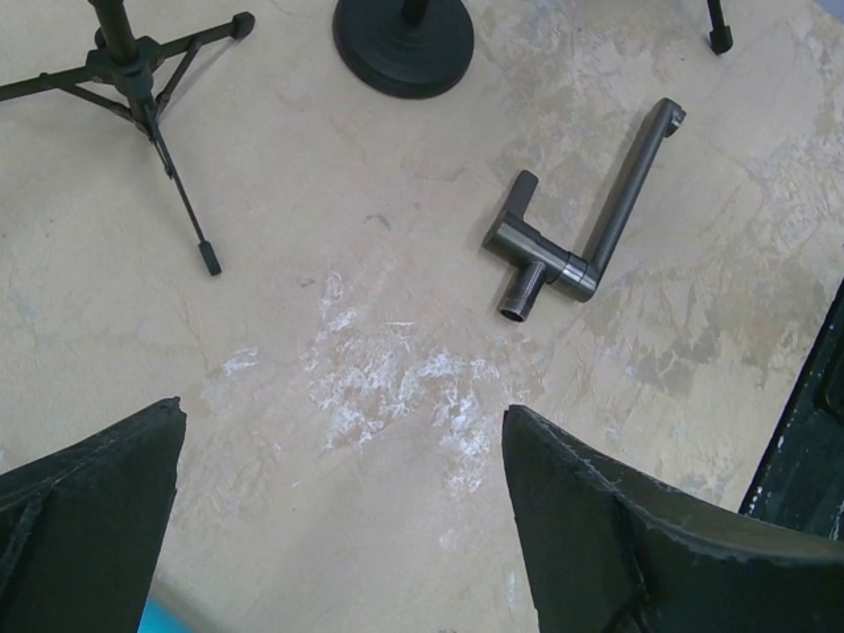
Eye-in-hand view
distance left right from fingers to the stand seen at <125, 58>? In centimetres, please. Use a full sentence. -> Relative to the jaws, the side-to-side position of the stand seen at <125, 58> is 12.6 centimetres to the left.
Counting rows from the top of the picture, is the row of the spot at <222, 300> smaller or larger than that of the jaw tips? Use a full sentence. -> The row number is smaller for the spot at <222, 300>.
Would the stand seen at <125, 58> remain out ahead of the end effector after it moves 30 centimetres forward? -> Nope.
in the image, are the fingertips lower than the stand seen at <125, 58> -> Yep.
